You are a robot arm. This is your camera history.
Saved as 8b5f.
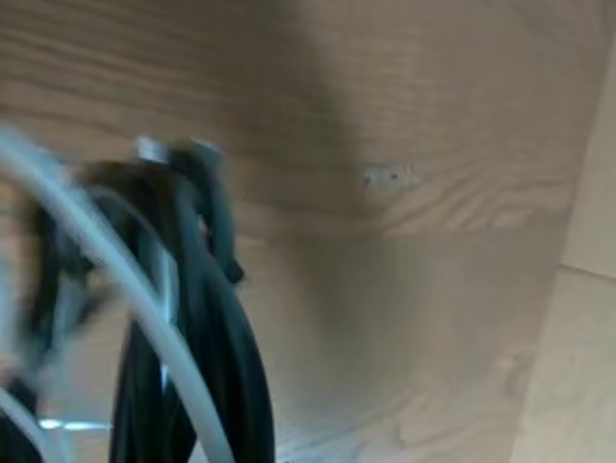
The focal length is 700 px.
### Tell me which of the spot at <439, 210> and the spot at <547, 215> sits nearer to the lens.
The spot at <439, 210>.

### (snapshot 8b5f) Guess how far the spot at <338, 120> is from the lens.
17.9 inches.

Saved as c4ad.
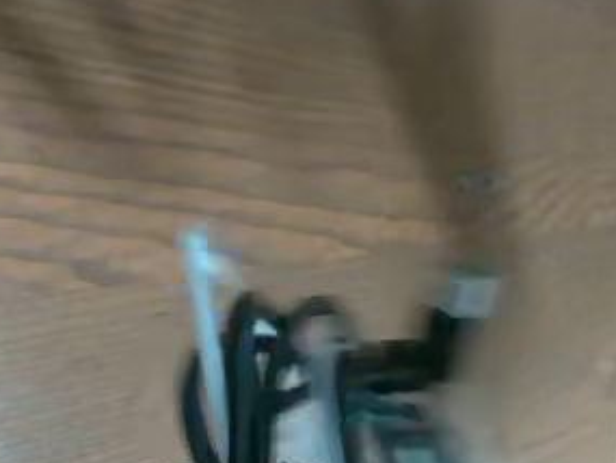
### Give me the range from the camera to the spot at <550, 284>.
27.0 inches.

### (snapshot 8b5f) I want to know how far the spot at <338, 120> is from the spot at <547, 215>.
19.5 inches.

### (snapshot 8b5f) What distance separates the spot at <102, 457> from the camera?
13.3 inches.

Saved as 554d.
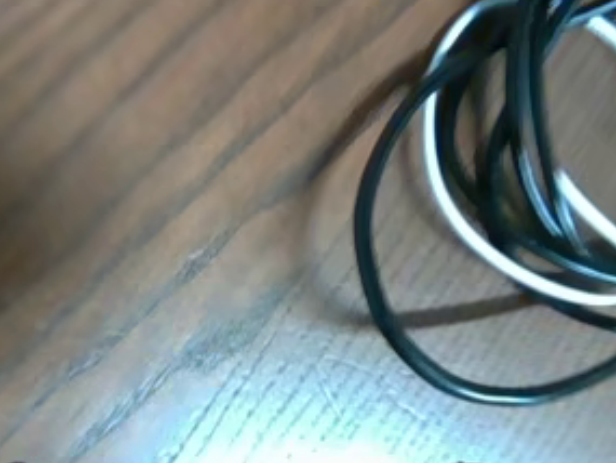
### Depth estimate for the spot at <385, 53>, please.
7.6 inches.

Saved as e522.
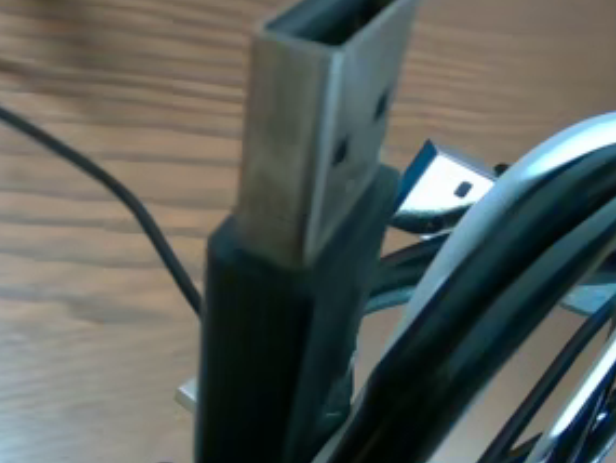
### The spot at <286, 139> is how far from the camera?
2.5 inches.

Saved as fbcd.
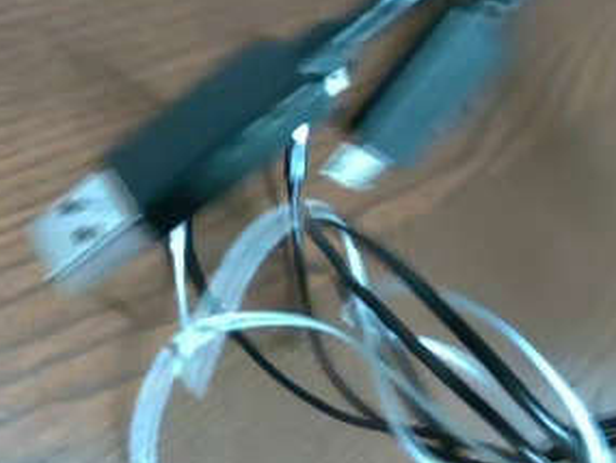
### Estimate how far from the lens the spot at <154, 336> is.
11.6 inches.

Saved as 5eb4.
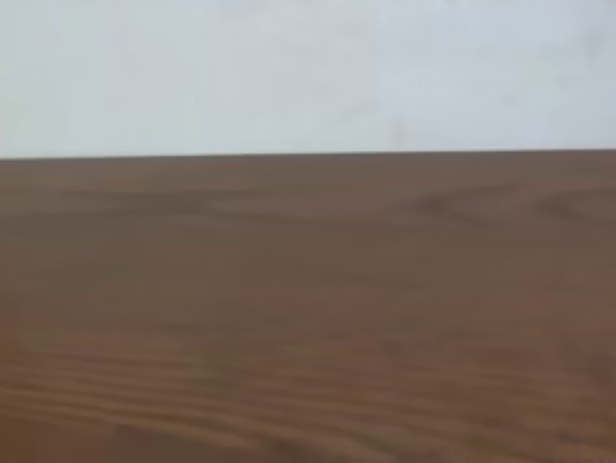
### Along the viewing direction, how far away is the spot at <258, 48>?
23.7 inches.

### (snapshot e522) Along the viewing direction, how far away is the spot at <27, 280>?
9.3 inches.

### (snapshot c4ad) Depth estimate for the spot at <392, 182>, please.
17.7 inches.

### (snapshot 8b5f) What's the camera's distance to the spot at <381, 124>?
19.7 inches.

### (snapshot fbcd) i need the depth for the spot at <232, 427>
12.3 inches.

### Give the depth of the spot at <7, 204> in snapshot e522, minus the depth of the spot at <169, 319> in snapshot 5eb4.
-7.8 inches.

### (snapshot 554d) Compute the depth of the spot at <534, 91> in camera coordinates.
7.5 inches.

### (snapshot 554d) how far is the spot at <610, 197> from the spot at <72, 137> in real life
6.4 inches.

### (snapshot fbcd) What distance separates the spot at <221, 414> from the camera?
12.2 inches.

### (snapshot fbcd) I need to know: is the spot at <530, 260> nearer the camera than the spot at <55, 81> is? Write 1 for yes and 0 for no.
0

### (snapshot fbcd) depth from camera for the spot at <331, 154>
14.8 inches.

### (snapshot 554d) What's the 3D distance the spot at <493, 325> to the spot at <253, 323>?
2.9 inches.

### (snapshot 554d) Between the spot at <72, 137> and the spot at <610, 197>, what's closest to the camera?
The spot at <72, 137>.

